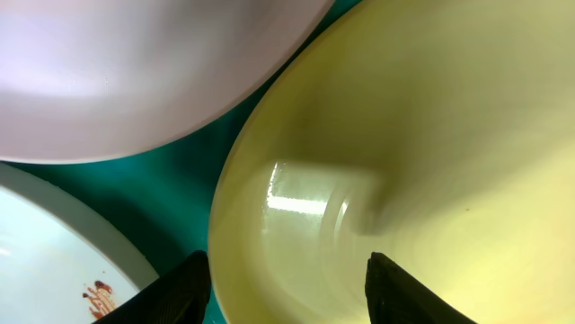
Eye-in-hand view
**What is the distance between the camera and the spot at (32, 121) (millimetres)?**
roughly 84mm

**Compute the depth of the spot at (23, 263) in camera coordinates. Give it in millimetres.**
roughly 111mm

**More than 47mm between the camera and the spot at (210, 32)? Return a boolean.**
true

